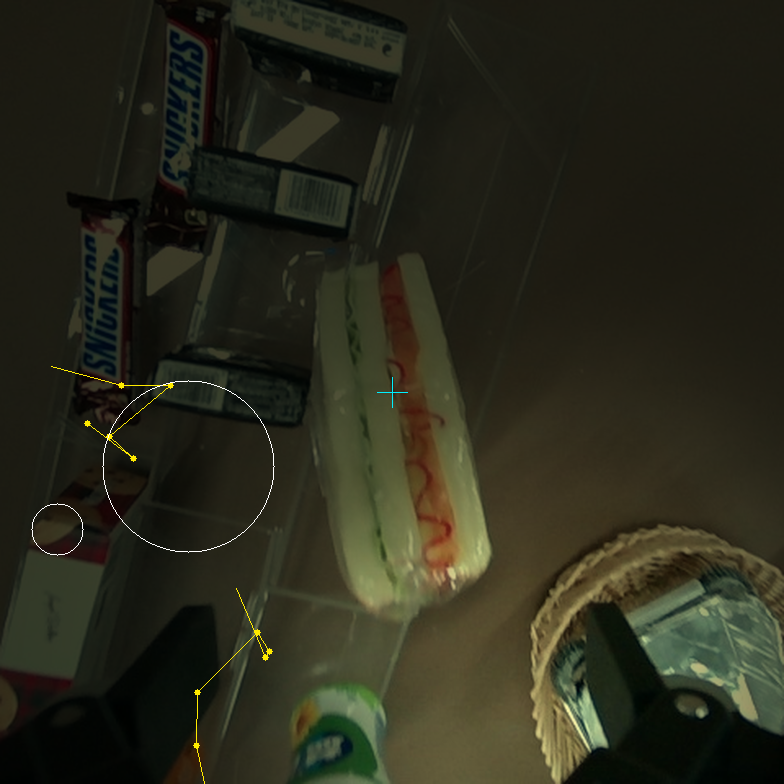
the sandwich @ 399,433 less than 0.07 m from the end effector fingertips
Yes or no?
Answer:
No.
